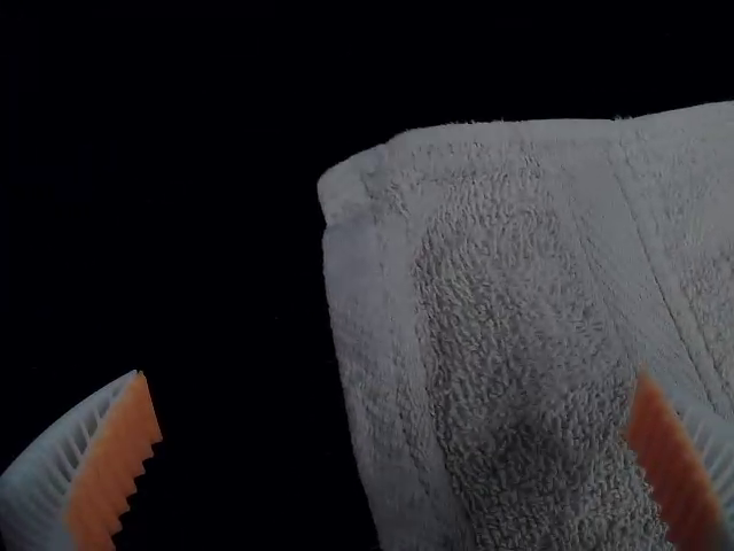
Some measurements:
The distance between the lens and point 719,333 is 6 in.
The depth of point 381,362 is 5 in.
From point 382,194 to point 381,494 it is 3 in.
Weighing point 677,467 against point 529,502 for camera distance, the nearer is point 677,467.
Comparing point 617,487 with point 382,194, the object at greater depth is point 382,194.
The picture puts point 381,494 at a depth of 5 in.
